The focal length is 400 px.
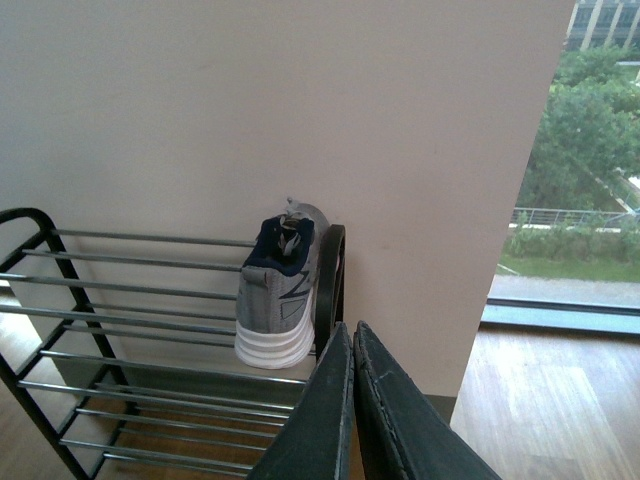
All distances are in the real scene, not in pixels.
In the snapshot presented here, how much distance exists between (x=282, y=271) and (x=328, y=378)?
0.301m

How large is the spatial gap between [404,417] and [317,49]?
0.467m

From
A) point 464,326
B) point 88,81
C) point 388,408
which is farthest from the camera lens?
point 464,326

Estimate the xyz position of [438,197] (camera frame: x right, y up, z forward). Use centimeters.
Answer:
(16.2, 6.4, 54.4)

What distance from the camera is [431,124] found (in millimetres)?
491

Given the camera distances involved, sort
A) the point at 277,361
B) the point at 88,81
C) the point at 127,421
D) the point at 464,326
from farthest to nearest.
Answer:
1. the point at 127,421
2. the point at 464,326
3. the point at 88,81
4. the point at 277,361

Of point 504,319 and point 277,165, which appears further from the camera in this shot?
point 504,319

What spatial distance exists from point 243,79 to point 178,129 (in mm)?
117

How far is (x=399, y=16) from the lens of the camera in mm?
432

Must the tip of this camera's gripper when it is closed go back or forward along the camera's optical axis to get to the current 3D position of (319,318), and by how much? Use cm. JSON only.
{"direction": "forward", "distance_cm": 34.8}

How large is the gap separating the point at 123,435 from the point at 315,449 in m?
0.992

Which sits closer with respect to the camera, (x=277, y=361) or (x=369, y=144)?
(x=277, y=361)

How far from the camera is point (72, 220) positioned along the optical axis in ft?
2.061

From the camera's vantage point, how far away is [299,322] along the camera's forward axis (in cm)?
40.4

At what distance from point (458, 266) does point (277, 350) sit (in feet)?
1.112

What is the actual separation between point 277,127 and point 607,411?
104.5cm

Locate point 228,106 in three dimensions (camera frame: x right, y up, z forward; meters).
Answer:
(-0.117, 0.176, 0.506)

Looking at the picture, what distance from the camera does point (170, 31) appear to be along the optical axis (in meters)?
0.466

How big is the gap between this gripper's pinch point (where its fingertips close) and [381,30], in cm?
43.3

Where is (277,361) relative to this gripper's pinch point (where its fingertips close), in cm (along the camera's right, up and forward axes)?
(-5.0, -9.3, 29.4)

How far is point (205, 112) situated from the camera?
51.4cm

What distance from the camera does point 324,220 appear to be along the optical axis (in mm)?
559

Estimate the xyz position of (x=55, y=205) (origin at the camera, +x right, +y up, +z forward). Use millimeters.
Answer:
(-413, 61, 617)

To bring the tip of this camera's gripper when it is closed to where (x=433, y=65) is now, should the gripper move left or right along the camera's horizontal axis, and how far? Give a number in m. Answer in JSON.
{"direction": "right", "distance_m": 0.122}

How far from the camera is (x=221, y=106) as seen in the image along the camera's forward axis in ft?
1.663

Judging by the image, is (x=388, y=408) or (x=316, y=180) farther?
(x=316, y=180)

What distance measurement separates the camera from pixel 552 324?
1199 mm
